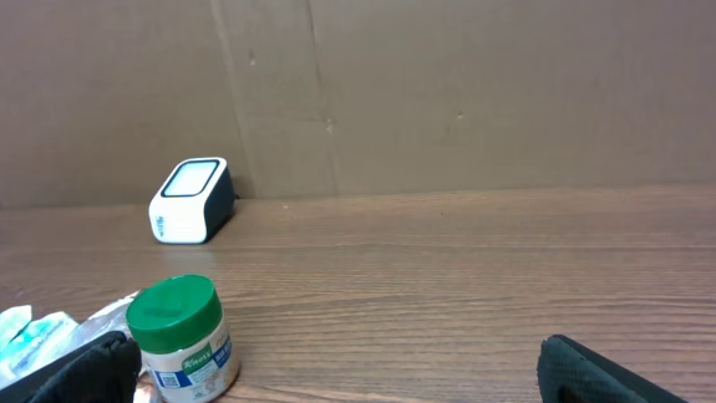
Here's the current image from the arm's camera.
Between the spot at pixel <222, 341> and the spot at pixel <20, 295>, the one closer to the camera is the spot at pixel <222, 341>.
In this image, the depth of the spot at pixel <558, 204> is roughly 538 mm.
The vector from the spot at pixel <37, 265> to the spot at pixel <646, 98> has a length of 852 mm.
